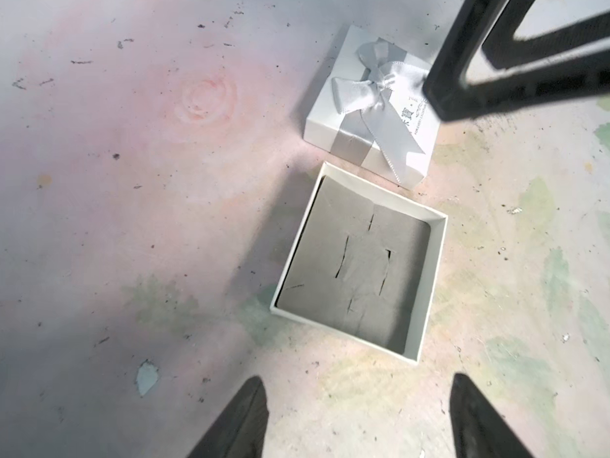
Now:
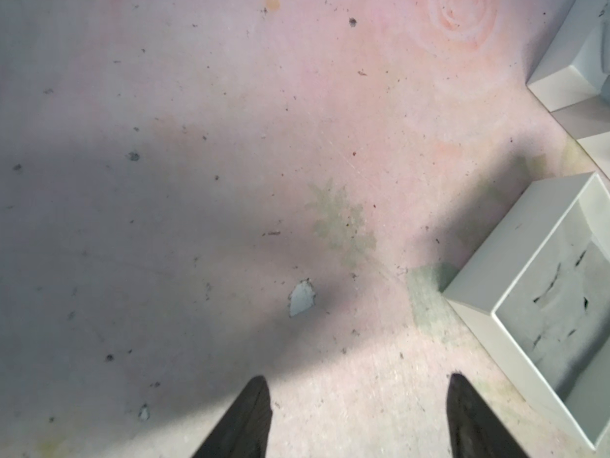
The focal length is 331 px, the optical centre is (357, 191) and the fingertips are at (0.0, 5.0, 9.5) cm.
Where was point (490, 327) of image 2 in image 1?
[294, 318]
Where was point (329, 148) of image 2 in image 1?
[130, 253]
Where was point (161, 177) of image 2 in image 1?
out of view
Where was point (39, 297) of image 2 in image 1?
out of view
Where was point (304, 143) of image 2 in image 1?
[106, 261]
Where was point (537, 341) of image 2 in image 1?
[350, 305]
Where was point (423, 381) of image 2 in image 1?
[285, 387]
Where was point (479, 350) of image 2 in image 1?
[327, 336]
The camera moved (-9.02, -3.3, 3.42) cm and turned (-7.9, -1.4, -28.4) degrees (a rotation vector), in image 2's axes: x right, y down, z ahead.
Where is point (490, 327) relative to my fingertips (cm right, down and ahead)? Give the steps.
In image 1: (294, 318)
Lens distortion: small
Without the rotation = (294, 318) rotated by (7.9, 1.4, 28.4) degrees = (264, 228)
Parallax in x = 264 − 490 = -226 px
Pixels from centre = 264 − 357 = -93 px
Depth = (focal length × move right − pixels from centre × move ahead) ÷ parallax = (331 × (-9.02) − (-93) × 3.42) ÷ (-226) = (-2985.62 − (-318.06)) ÷ (-226) = -2667.56 ÷ (-226) = 11.8 cm
Right of the camera ≈ 4.7 cm
Down from the camera ≈ 4.5 cm
From the fingertips = (right, down, depth) − fingertips = (4.7, 4.5, 11.8) − (0.0, 5.0, 9.5) = (4.7, -0.5, 2.3) cm
Is that point where the fingertips would close? no
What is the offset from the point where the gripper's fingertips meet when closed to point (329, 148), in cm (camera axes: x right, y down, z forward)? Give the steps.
In image 1: (130, 253)
Lens distortion: small
Without the rotation = (130, 253) rotated by (7.9, 1.4, 28.4) degrees = (149, 96)
Parallax in x = 149 − 329 = -180 px
Pixels from centre = 149 − 357 = -208 px
Depth = (focal length × move right − pixels from centre × move ahead) ÷ parallax = (331 × (-9.02) − (-208) × 3.42) ÷ (-180) = (-2985.62 − (-711.36)) ÷ (-180) = -2274.26 ÷ (-180) = 12.6 cm
Right of the camera ≈ -1.1 cm
Down from the camera ≈ -1.5 cm
From the fingertips = (right, down, depth) − fingertips = (-1.1, -1.5, 12.6) − (0.0, 5.0, 9.5) = (-1.1, -6.5, 3.1) cm
Is that point where the fingertips would close? no
